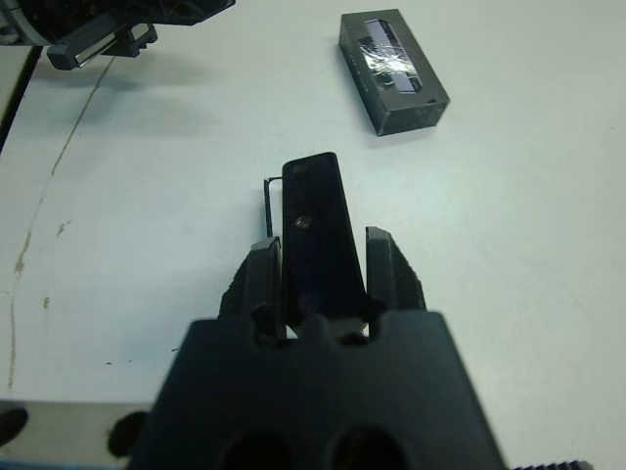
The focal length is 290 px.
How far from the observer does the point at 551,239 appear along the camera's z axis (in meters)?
0.216

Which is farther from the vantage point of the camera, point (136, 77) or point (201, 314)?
point (136, 77)

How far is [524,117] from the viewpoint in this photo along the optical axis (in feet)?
0.836

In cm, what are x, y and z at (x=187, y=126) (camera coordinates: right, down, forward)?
(-10.6, -9.7, 22.6)

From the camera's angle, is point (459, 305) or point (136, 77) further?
point (136, 77)

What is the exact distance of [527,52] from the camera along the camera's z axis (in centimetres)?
28.4

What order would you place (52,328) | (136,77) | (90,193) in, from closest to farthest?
(52,328), (90,193), (136,77)

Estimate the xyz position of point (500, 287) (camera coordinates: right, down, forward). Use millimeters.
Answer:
(123, 25, 201)

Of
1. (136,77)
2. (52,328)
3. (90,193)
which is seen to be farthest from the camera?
(136,77)

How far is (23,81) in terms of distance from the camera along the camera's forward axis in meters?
0.231

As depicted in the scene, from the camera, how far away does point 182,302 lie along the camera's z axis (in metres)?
0.183

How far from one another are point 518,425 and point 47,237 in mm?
323

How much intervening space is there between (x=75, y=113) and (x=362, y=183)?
231mm

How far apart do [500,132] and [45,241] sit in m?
0.353

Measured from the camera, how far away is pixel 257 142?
0.741ft

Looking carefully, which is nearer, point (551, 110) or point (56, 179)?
point (56, 179)

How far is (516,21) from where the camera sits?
0.981 ft

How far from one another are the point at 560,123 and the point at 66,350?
1.353ft

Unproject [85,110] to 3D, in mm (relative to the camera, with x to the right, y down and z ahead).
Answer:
(-186, -111, 224)

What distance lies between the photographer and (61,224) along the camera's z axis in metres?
0.193

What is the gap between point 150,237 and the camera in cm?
19.5

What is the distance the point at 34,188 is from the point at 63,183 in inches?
0.78

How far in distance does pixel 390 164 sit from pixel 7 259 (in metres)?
0.273
